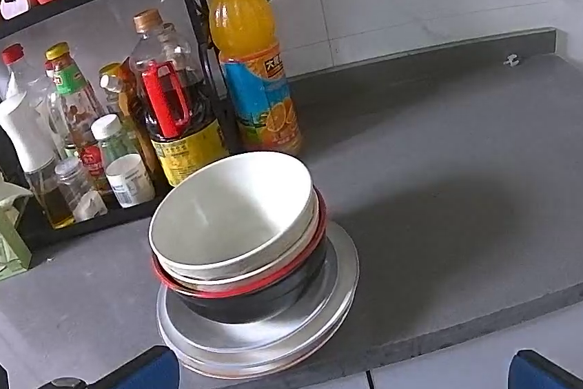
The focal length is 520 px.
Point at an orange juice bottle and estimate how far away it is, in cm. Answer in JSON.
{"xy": [244, 38], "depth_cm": 61.2}
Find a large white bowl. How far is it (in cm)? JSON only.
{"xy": [237, 213], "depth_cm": 52.4}
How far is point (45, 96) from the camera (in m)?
0.673
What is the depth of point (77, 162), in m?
0.653
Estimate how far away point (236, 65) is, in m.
0.633
